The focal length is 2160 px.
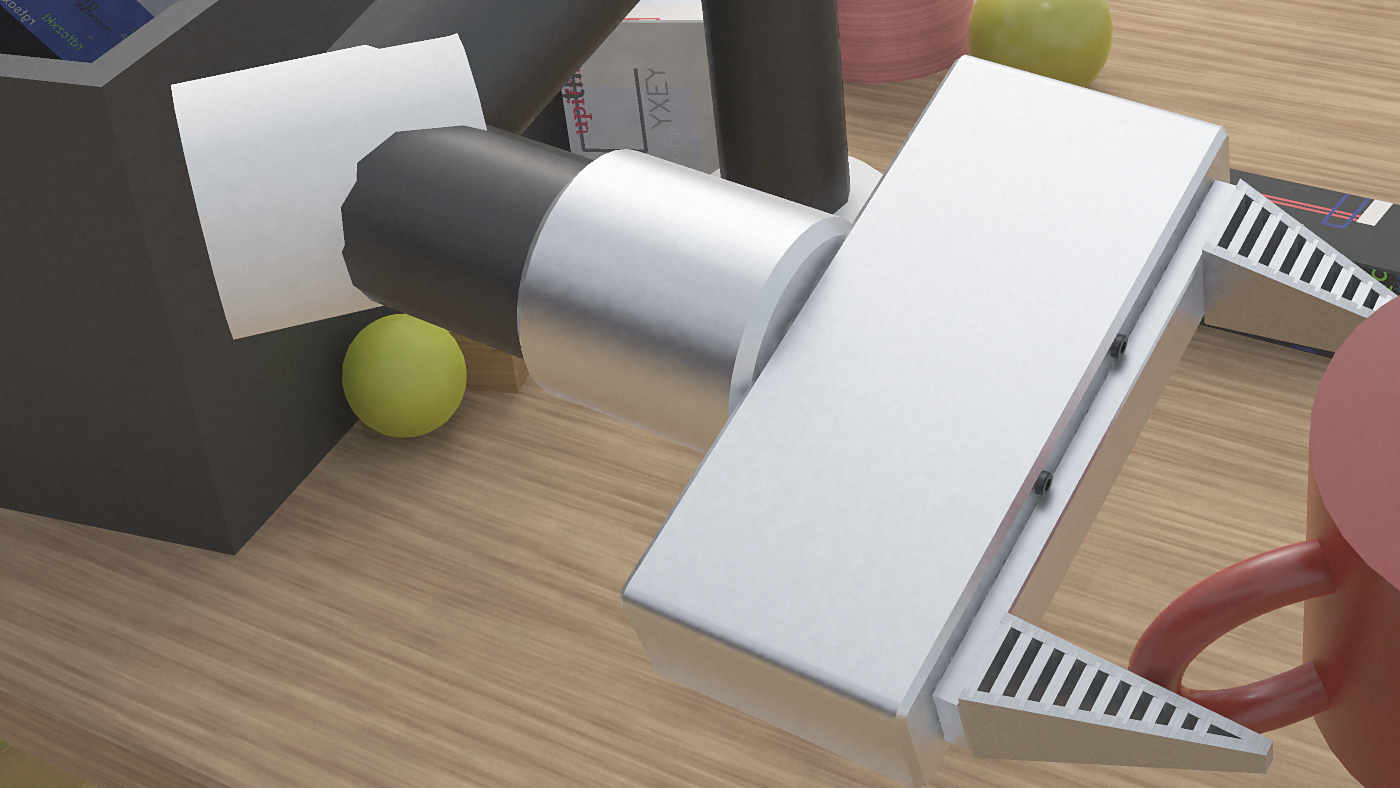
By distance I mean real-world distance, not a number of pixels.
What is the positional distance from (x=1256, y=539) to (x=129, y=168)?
356mm

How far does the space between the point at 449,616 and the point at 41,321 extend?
0.523 ft

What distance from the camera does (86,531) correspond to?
72.7 cm

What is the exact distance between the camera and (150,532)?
28.26 inches

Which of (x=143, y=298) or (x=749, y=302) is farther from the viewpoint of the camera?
(x=143, y=298)

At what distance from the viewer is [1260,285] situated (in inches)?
16.93

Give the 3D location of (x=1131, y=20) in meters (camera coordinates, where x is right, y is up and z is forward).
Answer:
(0.194, 0.168, 0.970)

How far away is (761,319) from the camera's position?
0.430 meters

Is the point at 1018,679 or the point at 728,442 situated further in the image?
the point at 728,442

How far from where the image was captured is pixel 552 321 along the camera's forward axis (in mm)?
451

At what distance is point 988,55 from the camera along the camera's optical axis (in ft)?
2.921

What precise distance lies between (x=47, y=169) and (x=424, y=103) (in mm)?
204

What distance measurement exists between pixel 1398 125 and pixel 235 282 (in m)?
0.549

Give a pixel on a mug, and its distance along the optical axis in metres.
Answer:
(1321,569), 0.372 metres

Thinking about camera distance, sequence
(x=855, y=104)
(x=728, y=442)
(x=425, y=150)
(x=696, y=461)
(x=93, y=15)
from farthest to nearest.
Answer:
(x=855, y=104)
(x=93, y=15)
(x=696, y=461)
(x=425, y=150)
(x=728, y=442)

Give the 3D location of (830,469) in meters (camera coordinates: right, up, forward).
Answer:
(0.025, -0.015, 0.415)

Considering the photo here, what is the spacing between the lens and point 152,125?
636mm

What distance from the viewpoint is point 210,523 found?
70.2 centimetres
